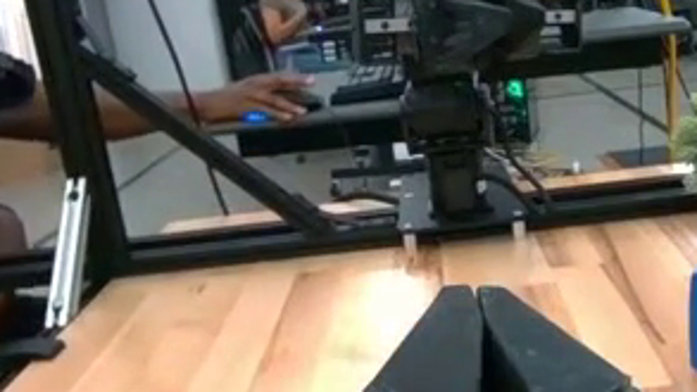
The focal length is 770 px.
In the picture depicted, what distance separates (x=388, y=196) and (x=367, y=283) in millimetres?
230

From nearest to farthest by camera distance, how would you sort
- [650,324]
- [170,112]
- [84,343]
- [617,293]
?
[650,324] < [617,293] < [84,343] < [170,112]

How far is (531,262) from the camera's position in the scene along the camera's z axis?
67.8 cm

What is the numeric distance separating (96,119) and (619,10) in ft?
3.398

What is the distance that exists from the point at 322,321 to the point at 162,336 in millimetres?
135

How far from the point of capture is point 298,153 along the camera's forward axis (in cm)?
125.2

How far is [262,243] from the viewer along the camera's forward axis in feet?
2.625

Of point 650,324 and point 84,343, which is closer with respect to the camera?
point 650,324

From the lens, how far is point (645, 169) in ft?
2.872

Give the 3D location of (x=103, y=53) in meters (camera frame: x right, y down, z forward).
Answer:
(-0.240, -0.141, 0.778)

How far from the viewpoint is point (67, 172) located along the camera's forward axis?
79.5 cm

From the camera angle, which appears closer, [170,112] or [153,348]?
[153,348]

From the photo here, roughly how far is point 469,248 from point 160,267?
323mm

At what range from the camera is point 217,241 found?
2.778ft

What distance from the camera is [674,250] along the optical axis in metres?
0.657

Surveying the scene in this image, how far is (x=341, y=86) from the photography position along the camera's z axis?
1298 mm

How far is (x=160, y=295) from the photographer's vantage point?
0.748 metres

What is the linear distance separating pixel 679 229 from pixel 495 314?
682 mm

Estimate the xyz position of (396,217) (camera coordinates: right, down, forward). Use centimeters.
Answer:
(5.2, 2.3, 82.0)

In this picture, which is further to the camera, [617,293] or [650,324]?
[617,293]

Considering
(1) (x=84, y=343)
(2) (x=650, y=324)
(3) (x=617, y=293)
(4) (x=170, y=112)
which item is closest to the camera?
(2) (x=650, y=324)

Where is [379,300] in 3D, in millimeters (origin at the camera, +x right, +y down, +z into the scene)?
(28, 89, 657)

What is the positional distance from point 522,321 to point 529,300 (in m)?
0.534
